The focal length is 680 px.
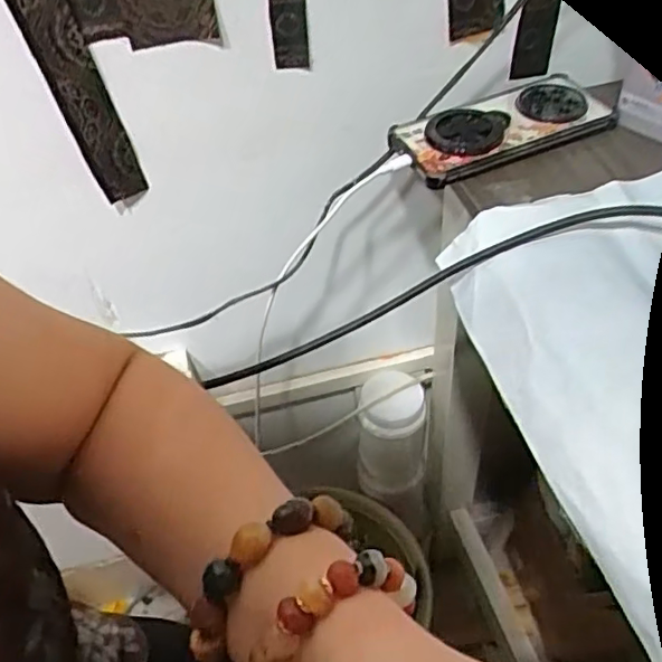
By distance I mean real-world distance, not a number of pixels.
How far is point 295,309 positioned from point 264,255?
78 millimetres

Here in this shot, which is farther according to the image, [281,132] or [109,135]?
[281,132]

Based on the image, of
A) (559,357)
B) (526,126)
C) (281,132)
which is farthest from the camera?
(281,132)

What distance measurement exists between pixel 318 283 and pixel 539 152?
0.270 metres

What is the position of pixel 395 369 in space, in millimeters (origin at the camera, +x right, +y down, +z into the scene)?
(74, 45, 793)

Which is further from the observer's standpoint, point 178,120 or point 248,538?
point 178,120

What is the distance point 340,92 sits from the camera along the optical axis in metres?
0.557

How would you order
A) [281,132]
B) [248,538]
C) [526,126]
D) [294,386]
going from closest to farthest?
1. [248,538]
2. [526,126]
3. [281,132]
4. [294,386]

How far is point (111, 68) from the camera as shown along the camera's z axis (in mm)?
493

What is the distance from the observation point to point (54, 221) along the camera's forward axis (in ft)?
1.811

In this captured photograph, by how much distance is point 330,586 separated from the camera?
0.724 ft

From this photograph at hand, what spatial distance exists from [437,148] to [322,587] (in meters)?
0.378

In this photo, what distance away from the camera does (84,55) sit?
1.582 ft

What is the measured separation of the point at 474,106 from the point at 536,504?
1.993ft

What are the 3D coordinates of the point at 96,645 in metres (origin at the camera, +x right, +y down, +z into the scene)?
(-0.133, 0.179, 0.389)

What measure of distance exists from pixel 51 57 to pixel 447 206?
349mm

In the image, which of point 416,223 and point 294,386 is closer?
point 416,223

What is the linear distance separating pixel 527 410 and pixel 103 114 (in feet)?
1.224

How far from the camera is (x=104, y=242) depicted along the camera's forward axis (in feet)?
1.916

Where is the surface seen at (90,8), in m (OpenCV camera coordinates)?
(-0.160, -0.215, 0.456)

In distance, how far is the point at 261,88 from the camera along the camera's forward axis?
0.540 m

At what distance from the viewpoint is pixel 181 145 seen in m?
0.565

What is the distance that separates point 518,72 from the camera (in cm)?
57.3
